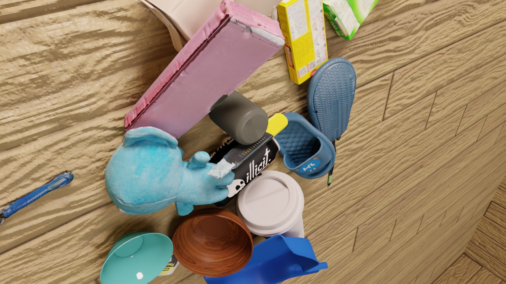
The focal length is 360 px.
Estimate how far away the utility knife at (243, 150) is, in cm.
54.7
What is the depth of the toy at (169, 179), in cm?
52.7
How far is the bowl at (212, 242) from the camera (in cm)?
67.9
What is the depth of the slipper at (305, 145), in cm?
72.1
